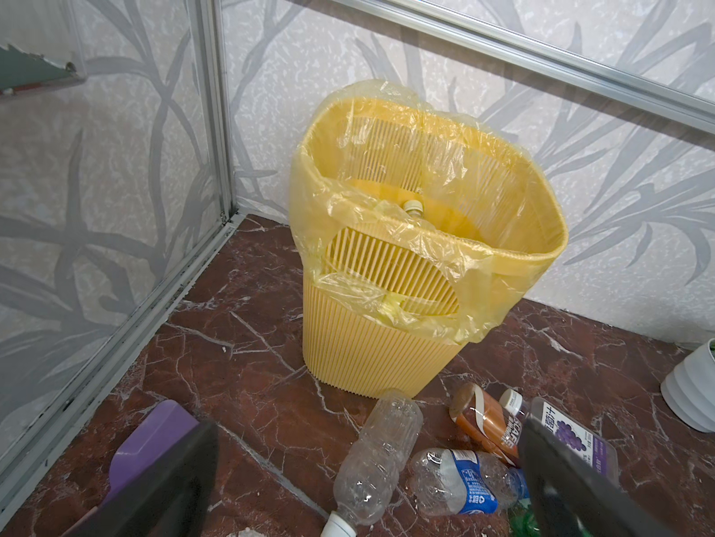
In camera coordinates, the point at (306, 38) has a depth of 0.460 metres.
A straight line from the point at (228, 121) to the point at (79, 239) would be 0.302 metres long.
The z-distance from the camera to the point at (374, 136) is 0.396 metres.
